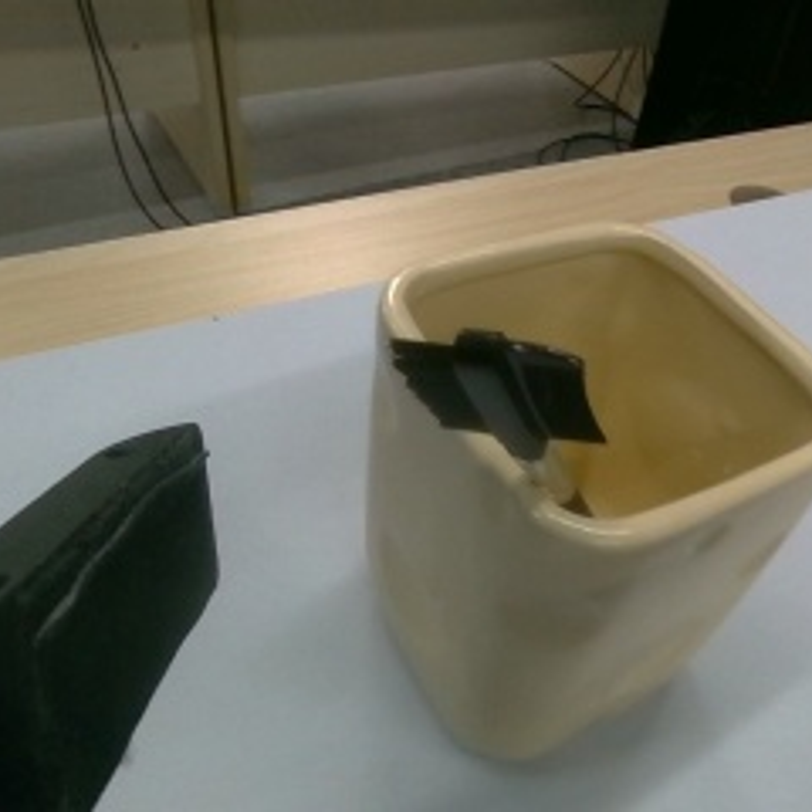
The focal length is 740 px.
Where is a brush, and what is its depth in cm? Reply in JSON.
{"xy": [499, 384], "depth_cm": 9.0}
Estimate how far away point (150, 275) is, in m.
0.35
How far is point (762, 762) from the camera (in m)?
0.20
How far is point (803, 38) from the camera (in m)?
1.29
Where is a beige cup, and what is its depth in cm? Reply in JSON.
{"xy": [553, 603], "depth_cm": 13.1}
